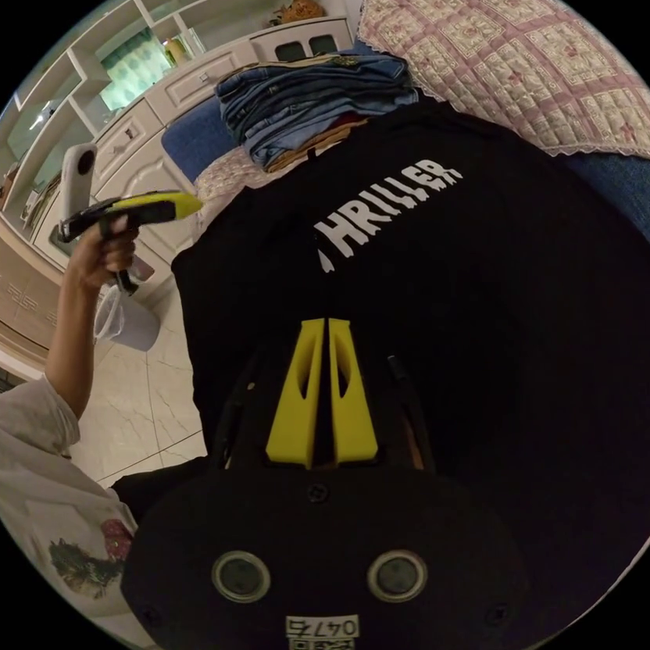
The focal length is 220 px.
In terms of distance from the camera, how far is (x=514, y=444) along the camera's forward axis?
6.89 inches

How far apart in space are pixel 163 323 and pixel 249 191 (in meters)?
1.84

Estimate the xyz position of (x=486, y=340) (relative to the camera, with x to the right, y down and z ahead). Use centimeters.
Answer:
(20.3, 1.9, 23.1)

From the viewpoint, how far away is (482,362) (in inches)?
8.84

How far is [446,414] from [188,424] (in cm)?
170.9

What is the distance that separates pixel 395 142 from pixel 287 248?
1.337ft

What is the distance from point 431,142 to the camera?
0.40 m

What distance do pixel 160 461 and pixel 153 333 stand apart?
1116 mm

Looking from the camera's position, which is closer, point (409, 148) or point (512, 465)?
point (512, 465)

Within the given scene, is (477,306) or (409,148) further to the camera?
(409,148)

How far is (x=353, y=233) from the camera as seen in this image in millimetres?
351

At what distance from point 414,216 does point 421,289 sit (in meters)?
0.14

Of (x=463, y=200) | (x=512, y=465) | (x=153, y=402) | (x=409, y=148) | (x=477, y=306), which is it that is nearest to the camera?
(x=512, y=465)

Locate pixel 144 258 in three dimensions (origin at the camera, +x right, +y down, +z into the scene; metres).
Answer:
(-1.576, -0.571, 1.496)

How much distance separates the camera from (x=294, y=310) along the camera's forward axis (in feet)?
1.09

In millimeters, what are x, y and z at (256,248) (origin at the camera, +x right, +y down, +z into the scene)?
(-137, -151, 414)

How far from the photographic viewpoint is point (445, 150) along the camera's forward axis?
374mm

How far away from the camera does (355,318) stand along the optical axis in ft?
0.97

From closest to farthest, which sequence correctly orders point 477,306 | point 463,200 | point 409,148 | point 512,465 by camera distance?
point 512,465 < point 477,306 < point 463,200 < point 409,148

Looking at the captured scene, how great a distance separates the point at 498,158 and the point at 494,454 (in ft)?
1.93

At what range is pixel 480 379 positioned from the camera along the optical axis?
0.22 m

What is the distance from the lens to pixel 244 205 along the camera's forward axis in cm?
49.8

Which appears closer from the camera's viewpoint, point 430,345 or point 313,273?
point 430,345
